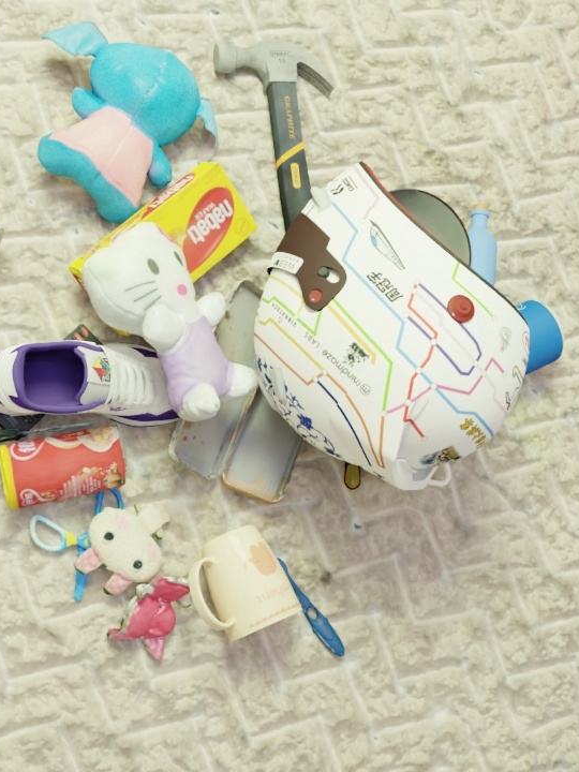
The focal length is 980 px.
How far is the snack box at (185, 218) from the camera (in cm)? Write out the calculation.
Opposite edges: (78, 282), (223, 169)
True size across the view ≈ 20.2 cm
Apparent size = √((223 − 78)² + (282 − 169)²) = 184 px
Depth = focal length × true size / apparent size = 980 × 20.2 / 184 = 107.6 cm
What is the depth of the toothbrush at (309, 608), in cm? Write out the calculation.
Opposite edges: (276, 558), (341, 656)
True size across the view ≈ 12.9 cm
Apparent size = √((341 − 276)² + (656 − 558)²) = 118 px
Depth = focal length × true size / apparent size = 980 × 12.9 / 118 = 107.1 cm
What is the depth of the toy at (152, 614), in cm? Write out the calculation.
Opposite edges: (185, 582), (151, 656)
True size across the view ≈ 8.5 cm
Apparent size = √((185 − 151)² + (656 − 582)²) = 81 px
Depth = focal length × true size / apparent size = 980 × 8.5 / 81 = 102.8 cm
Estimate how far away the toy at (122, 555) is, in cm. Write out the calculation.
Opposite edges: (75, 562), (162, 562)
True size across the view ≈ 9.1 cm
Apparent size = 162 − 75 = 87 px
Depth = focal length × true size / apparent size = 980 × 9.1 / 87 = 102.5 cm
